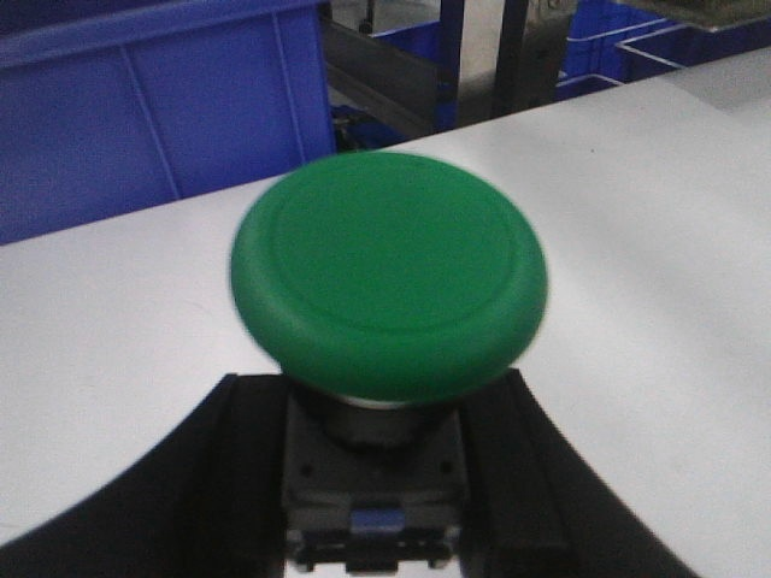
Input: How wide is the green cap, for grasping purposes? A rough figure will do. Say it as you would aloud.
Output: Four centimetres.
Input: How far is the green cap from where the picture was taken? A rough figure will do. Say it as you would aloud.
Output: Eight centimetres.
